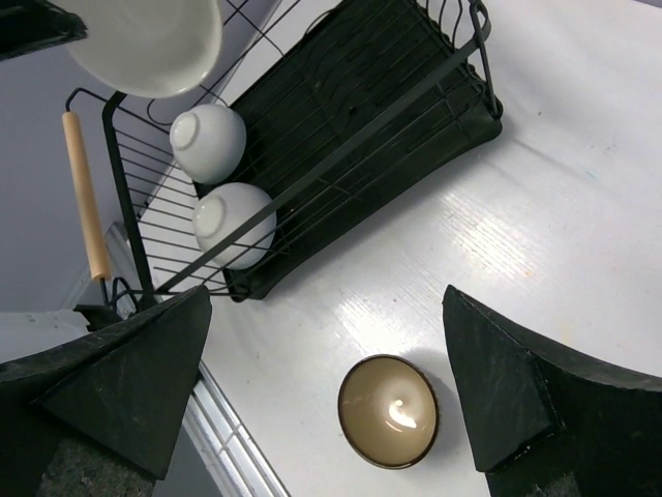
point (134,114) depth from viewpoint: 60.6 cm
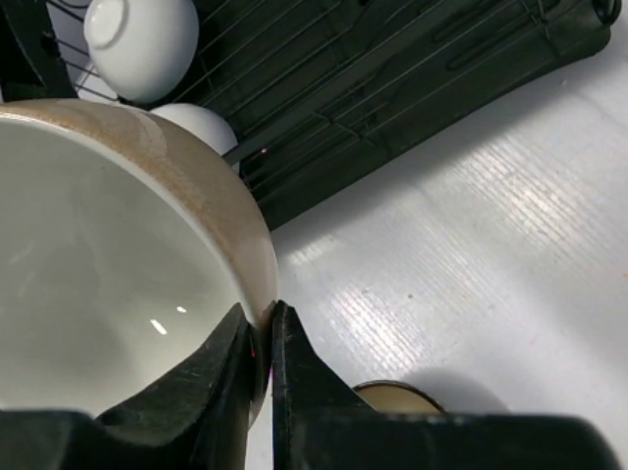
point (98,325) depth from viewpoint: 19.2 cm
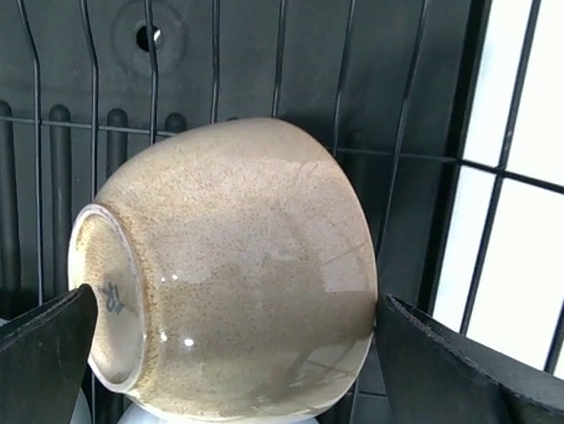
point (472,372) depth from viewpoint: 8.9 cm
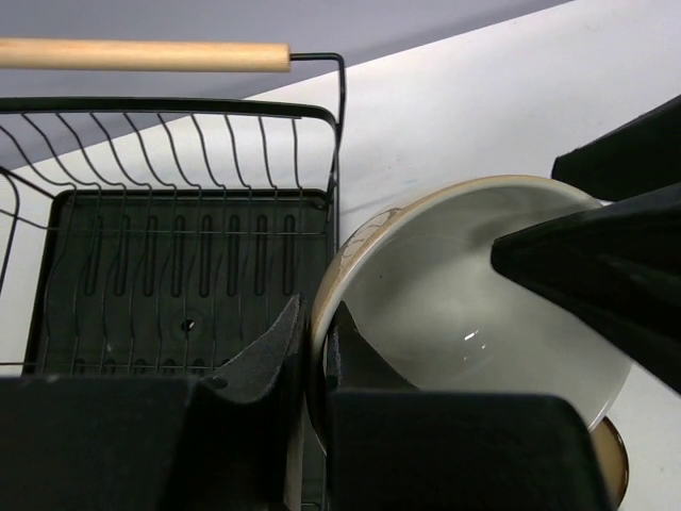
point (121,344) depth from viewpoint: 42.5 cm
